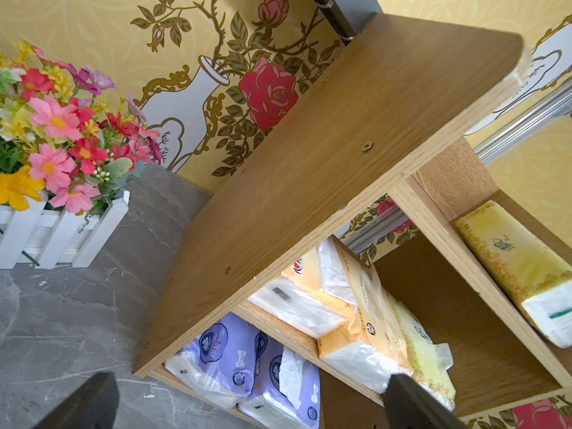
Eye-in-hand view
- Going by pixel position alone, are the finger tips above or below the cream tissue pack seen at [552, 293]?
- The finger tips appear below the cream tissue pack seen at [552, 293] in the frame.
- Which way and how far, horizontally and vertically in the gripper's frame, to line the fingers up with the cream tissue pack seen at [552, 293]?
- Shift 26.9 centimetres right and 7.3 centimetres down.
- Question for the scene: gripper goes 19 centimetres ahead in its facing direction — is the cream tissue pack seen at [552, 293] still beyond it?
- No.
